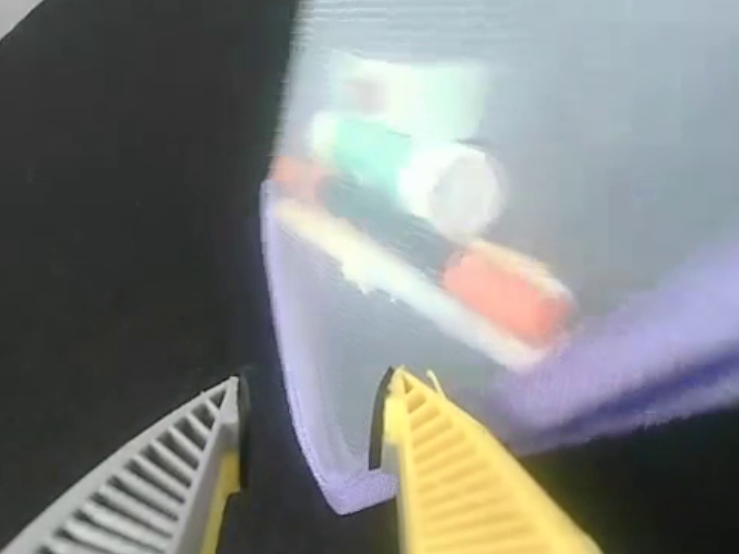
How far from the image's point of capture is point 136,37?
37.6 centimetres

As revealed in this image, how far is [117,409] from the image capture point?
0.843 feet

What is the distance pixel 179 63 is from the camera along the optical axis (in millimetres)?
355

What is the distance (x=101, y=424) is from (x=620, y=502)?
0.179 meters

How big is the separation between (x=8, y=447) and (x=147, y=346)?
0.213ft

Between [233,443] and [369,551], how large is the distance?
110 mm

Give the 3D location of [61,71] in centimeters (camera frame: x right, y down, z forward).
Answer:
(-17.1, -11.5, 38.0)

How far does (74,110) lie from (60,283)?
0.111m

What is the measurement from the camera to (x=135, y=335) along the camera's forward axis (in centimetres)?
27.3

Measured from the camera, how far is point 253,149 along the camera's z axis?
12.21 inches

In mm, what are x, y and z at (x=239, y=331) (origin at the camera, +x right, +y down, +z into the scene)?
(-49, 21, 262)

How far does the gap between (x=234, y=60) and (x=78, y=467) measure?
20.6 centimetres

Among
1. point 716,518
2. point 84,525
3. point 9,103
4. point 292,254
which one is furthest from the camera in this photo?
point 9,103

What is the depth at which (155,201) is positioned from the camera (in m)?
0.309

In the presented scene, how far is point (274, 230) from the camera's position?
27.9 centimetres

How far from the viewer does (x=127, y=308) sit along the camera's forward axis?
282 mm

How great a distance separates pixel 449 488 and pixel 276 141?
0.760ft

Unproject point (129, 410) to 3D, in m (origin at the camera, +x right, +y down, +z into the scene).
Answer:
(-0.090, 0.050, 0.255)

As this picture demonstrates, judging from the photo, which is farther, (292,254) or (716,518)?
(292,254)

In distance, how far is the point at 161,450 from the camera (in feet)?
0.336

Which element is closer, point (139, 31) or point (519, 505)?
point (519, 505)

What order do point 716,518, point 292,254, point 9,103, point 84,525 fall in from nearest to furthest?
point 84,525 → point 716,518 → point 292,254 → point 9,103

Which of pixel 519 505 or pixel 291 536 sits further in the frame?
pixel 291 536
